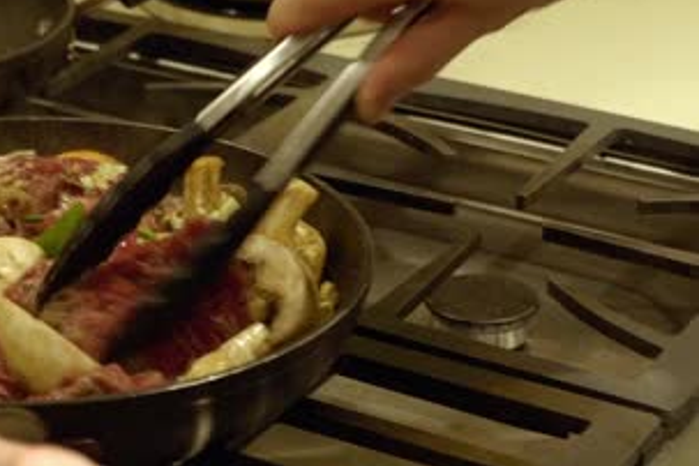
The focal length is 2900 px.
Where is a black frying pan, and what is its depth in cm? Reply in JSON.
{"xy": [68, 423], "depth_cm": 114.3}
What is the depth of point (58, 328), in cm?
122.2
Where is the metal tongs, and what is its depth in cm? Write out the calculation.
Pixel: (190, 148)
Opposite edges: (38, 301), (421, 1)
Size in pixels = √((421 - 38)² + (301 - 1)²) = 487 px
Real size ≈ 20.4 cm
Distance from the camera = focal length × real size / size in pixels = 2900 × 20.4 / 487 = 121.5 cm
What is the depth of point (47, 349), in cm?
119.1
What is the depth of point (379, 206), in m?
1.49
